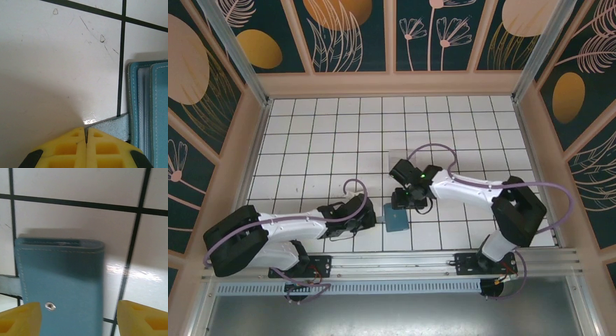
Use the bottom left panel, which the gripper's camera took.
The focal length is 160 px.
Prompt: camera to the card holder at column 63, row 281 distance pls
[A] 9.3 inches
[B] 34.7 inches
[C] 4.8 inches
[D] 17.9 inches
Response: [C]

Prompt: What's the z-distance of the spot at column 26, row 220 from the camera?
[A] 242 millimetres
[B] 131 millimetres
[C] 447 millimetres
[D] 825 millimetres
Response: [B]

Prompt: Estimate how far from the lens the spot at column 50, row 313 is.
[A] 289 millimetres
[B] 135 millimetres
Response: [B]

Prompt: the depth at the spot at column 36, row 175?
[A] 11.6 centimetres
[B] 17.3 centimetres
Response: [A]

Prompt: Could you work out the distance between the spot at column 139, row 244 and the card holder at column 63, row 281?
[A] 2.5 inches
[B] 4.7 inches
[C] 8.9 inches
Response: [A]

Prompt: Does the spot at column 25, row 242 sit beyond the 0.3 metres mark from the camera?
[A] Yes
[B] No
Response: [B]

